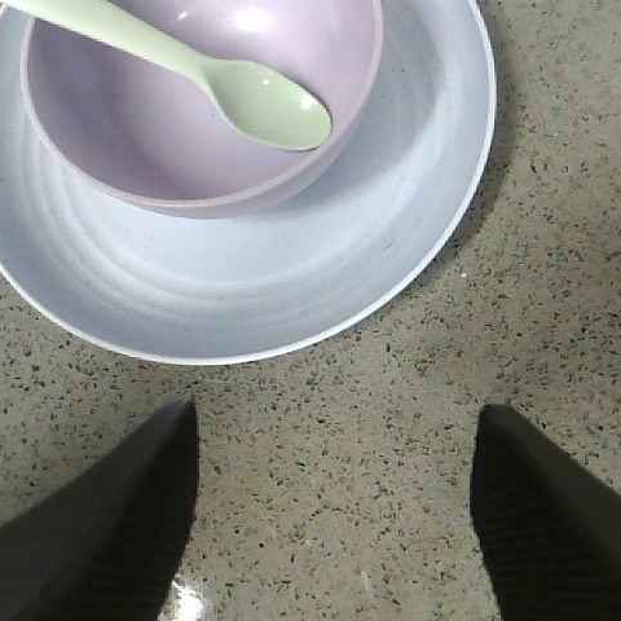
From the camera's view, does the gripper sit left or right of the purple bowl at pixel (186, 115)?
Answer: Right
When the mint-green spoon at pixel (217, 82) is moved to the pale blue plate at pixel (355, 245), does it go right or left in the photo?
Answer: Right
If the pale blue plate at pixel (355, 245) is your reference, is the purple bowl at pixel (186, 115) up or down in this image?
Answer: Up
Toward the pale blue plate at pixel (355, 245) in the image: is the mint-green spoon at pixel (217, 82) moved up or down?
Answer: Down
